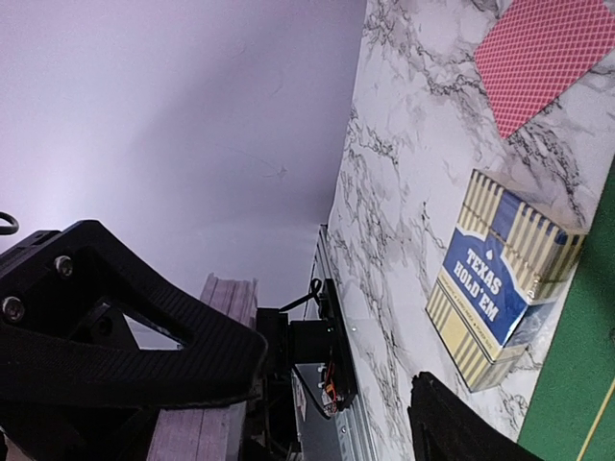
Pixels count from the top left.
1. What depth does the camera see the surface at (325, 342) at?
426 mm
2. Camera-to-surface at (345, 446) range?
367 mm
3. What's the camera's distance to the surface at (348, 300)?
412 mm
